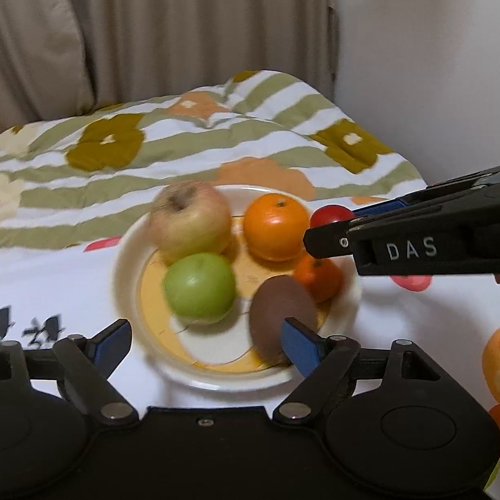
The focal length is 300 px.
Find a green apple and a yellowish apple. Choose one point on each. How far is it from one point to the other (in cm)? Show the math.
Green apple: at (200, 288), depth ≈ 20.0 cm
Yellowish apple: at (188, 219), depth ≈ 22.5 cm
Offset across the image ≈ 4.9 cm
Depth offset = 22.5 − 20.0 = 2.5 cm
Total distance = √(offset across the image² + depth offset²) = √(4.9² + 2.5²) = 5.5 cm
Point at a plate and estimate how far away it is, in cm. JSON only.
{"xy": [129, 258], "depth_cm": 25.5}
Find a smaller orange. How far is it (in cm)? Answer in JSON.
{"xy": [319, 278], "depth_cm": 21.4}
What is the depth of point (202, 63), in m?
1.064
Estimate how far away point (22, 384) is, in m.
0.065
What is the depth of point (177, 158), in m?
0.716
